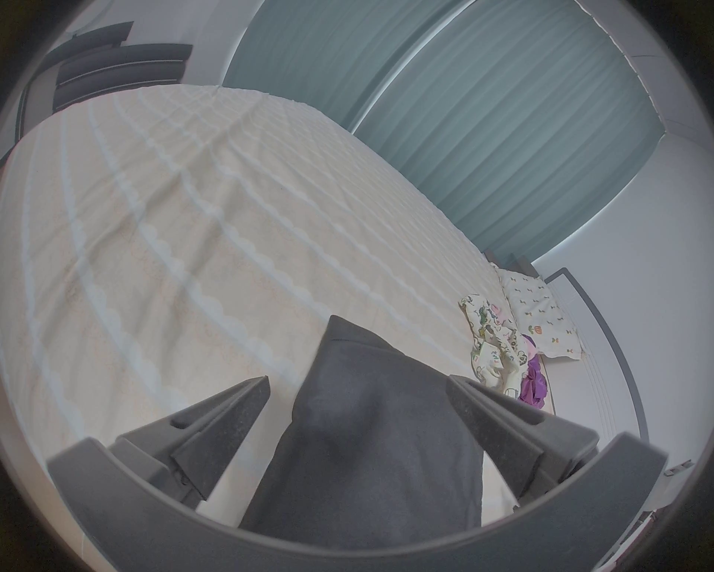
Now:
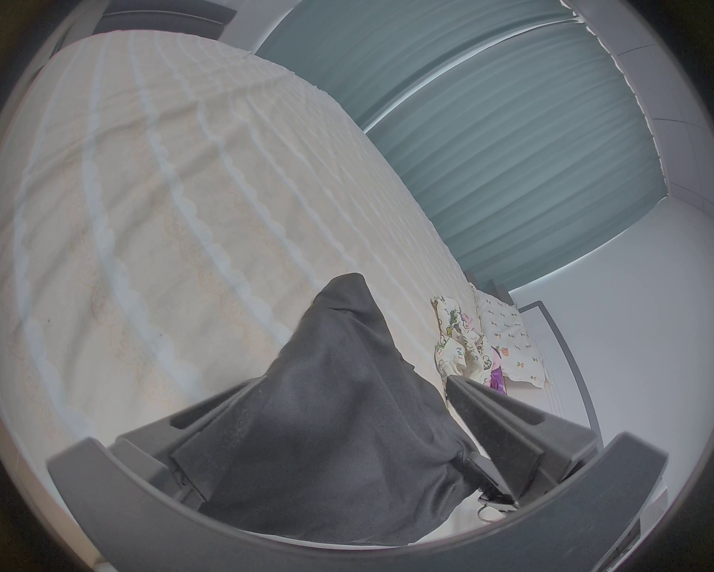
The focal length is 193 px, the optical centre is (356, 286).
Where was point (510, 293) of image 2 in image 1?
[533, 264]
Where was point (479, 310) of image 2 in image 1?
[506, 290]
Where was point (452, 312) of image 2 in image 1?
[481, 310]
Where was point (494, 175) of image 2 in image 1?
[494, 147]
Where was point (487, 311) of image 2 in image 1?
[513, 290]
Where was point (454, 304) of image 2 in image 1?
[482, 301]
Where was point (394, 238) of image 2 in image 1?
[411, 250]
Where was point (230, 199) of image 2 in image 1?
[249, 279]
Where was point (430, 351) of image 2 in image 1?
[467, 360]
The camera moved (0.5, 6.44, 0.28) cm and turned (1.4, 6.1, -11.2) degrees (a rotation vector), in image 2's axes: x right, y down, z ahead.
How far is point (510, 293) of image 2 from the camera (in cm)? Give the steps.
In image 1: (533, 264)
Lens distortion: too large to triangulate
Depth ≈ 142.5 cm
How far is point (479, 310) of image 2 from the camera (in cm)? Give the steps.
In image 1: (506, 290)
Lens distortion: too large to triangulate
Depth ≈ 105.6 cm
